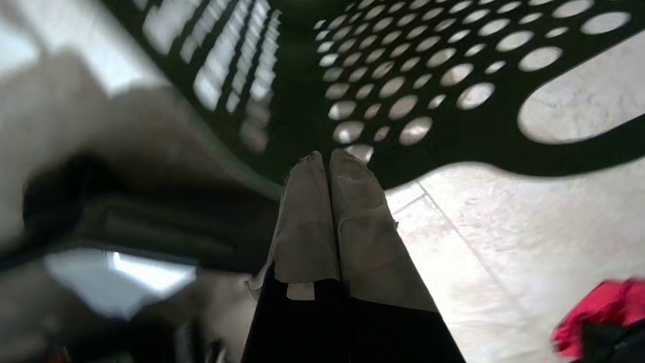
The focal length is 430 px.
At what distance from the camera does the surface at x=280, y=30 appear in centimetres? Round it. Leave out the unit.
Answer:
40
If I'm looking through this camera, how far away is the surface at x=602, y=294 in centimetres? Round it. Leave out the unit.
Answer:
76
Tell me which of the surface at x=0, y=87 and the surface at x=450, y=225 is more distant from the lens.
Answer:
surface at x=450, y=225
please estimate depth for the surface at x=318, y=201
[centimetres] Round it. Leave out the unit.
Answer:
11
